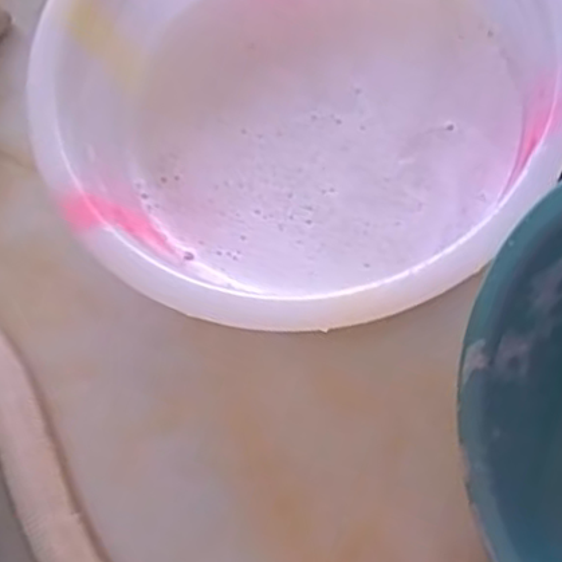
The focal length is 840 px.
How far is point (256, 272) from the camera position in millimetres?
589

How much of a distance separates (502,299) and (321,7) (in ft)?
0.948

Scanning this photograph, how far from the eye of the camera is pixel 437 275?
1.558 feet

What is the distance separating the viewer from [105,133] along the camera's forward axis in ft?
2.010

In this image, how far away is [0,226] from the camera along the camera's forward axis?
27.74 inches

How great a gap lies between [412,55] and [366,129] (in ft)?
0.223

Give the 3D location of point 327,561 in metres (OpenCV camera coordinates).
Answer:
(0.033, 0.186, 0.563)

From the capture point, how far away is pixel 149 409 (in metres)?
0.612

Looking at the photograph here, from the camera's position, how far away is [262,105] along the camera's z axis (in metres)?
0.626

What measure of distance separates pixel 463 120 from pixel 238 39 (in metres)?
0.186

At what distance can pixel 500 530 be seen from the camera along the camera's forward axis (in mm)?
490

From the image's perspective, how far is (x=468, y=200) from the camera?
56.3 centimetres

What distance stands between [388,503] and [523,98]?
291 millimetres

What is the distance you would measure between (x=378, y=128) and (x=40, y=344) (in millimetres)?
292

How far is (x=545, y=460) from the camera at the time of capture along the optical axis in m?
0.496

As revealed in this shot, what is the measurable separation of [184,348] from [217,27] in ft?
0.793

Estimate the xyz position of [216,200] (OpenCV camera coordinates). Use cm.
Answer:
(-4.3, -5.7, 61.0)

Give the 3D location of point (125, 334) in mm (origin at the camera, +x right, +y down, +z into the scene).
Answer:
(-108, 38, 630)
